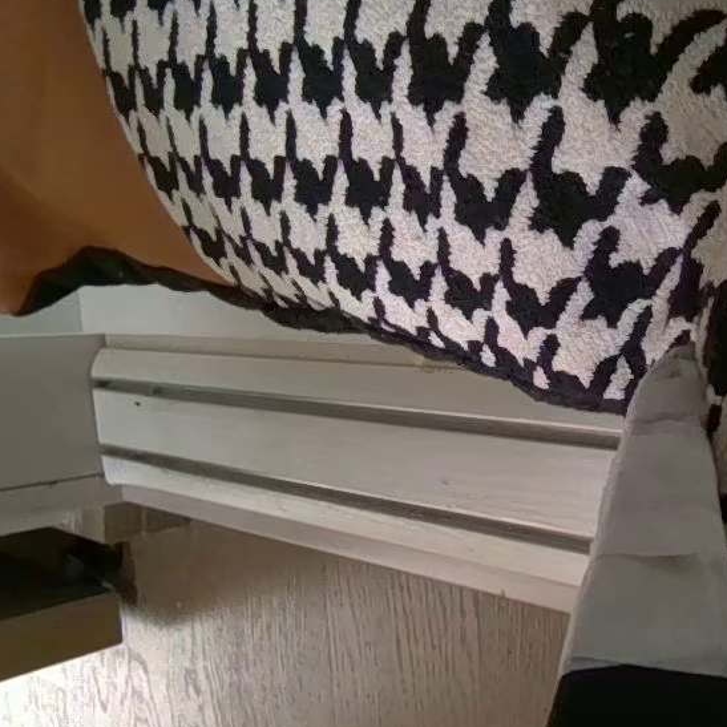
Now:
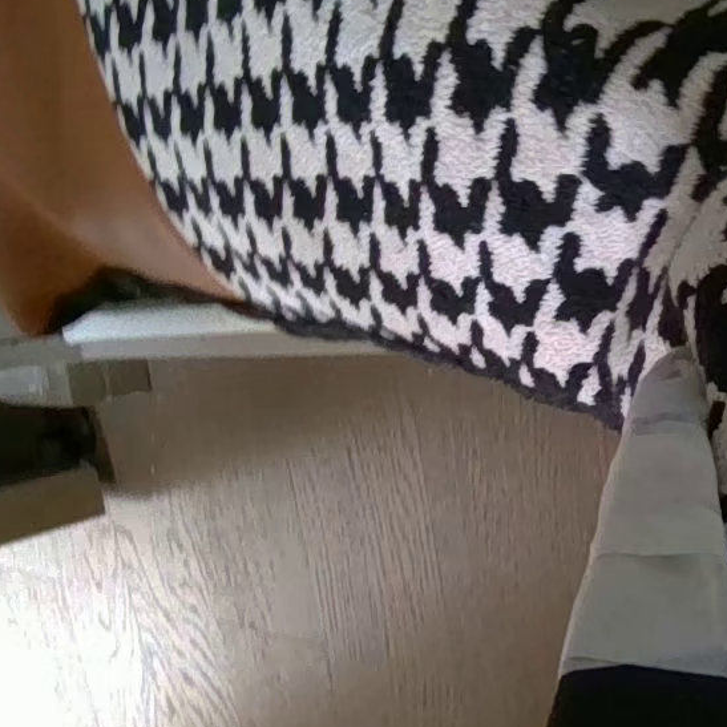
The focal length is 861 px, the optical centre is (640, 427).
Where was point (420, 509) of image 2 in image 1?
out of view
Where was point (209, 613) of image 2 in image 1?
out of view
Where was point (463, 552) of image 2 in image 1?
out of view
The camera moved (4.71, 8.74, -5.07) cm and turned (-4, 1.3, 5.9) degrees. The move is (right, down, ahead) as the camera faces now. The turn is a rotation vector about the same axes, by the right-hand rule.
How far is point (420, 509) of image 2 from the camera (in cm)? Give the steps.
In image 1: out of view, so can't triangulate
Depth ≈ 51.3 cm
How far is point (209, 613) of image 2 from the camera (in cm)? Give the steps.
In image 1: out of view, so can't triangulate
Depth ≈ 65.6 cm
